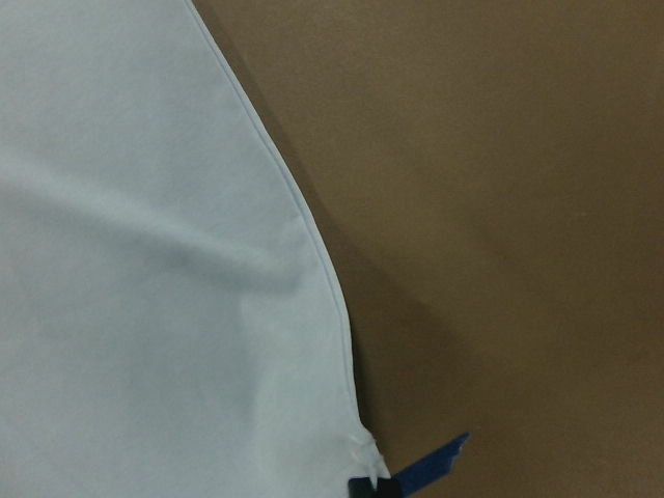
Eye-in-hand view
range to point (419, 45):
8.9 inches
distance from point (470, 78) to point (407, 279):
3.8 inches
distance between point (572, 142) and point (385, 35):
3.9 inches
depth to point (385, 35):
9.0 inches
